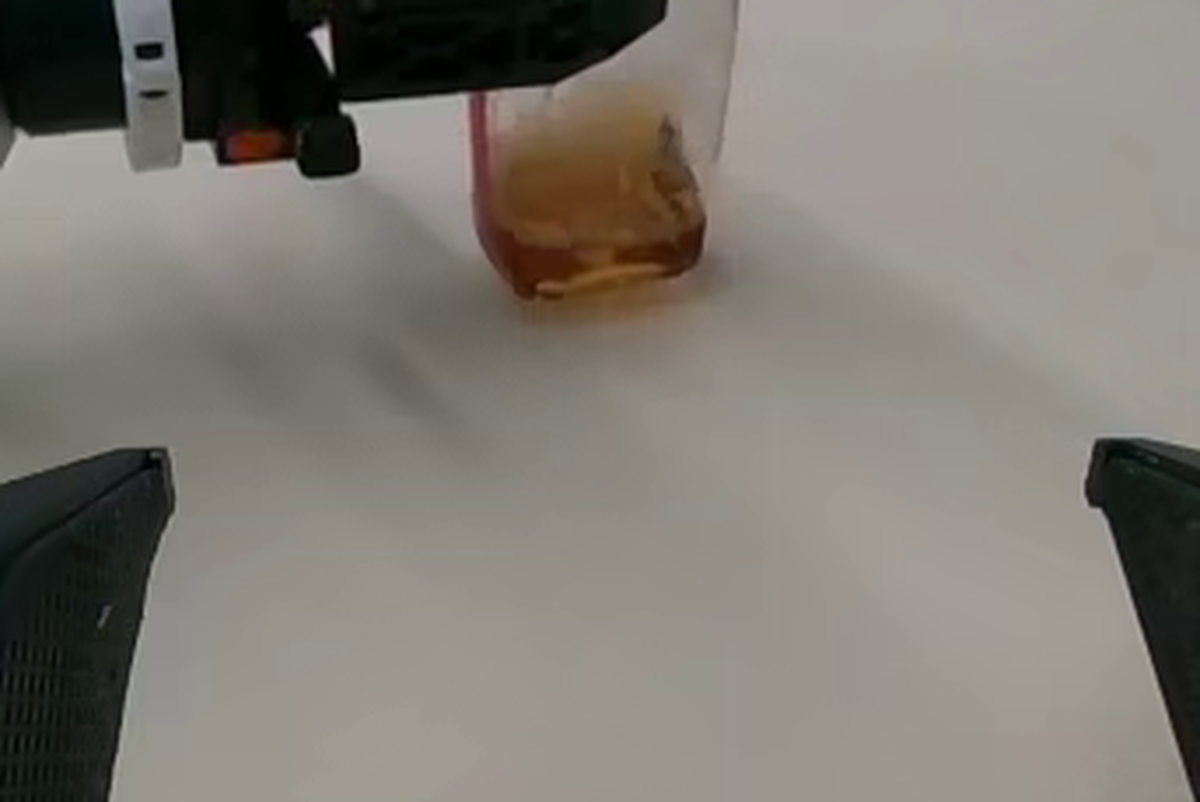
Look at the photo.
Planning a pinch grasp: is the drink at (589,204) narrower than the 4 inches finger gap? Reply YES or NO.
YES.
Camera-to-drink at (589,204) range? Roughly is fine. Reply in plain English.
The drink at (589,204) sits 13 inches from the camera.
